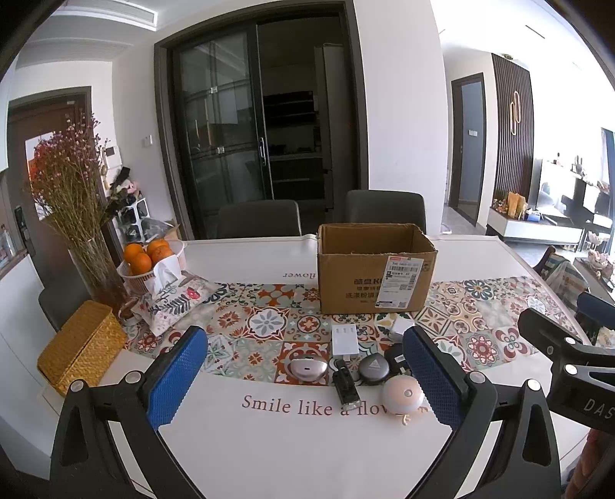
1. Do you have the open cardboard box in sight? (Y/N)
Y
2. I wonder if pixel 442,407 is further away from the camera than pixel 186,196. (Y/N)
N
